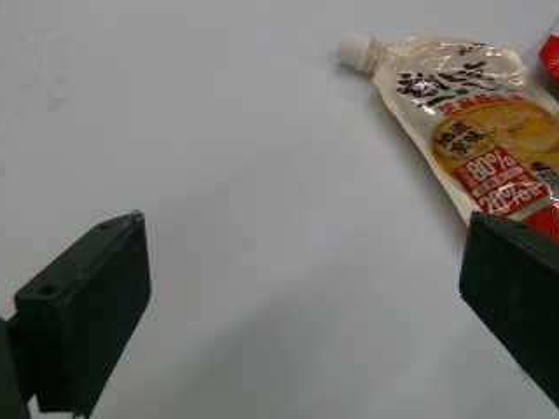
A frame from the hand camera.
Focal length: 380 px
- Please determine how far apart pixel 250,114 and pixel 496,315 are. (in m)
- ~0.161 m
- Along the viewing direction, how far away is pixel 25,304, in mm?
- ~59 mm
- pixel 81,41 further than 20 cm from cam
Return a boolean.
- True
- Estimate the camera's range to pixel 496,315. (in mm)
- ~88 mm
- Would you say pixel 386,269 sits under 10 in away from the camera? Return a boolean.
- True
